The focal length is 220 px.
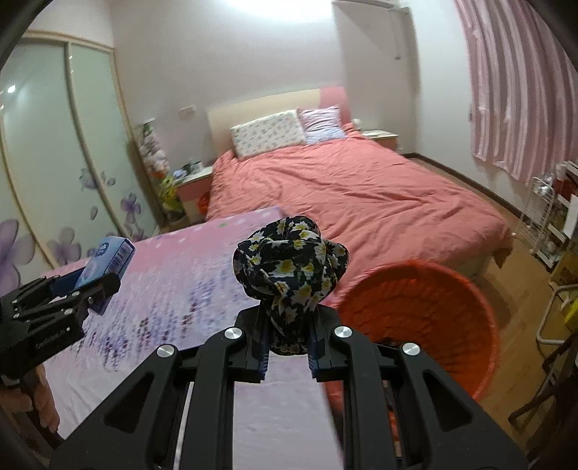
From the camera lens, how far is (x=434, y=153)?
2326 millimetres

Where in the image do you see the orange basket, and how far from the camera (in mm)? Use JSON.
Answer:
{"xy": [426, 310], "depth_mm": 354}

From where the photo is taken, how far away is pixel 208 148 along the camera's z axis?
6.926 ft

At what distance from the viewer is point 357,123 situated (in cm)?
218.6

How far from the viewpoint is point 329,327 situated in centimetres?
8.1

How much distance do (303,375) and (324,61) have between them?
2.63m

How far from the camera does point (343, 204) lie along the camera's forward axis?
1015mm

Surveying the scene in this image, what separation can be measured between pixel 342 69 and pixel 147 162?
7.570ft

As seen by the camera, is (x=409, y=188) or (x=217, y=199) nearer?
(x=409, y=188)

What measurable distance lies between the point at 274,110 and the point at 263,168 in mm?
815

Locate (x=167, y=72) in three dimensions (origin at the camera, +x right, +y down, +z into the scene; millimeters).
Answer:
(-1236, -1649, 1559)

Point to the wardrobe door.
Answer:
(39, 144)

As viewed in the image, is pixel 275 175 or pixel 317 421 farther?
pixel 275 175

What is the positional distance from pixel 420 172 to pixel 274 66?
1760mm

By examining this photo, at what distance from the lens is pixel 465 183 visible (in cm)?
195.1

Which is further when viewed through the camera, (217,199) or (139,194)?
(139,194)

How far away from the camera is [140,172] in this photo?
6.394 ft

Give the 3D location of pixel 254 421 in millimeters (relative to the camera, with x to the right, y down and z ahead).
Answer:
(-36, 195, 172)

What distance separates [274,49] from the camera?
1697mm
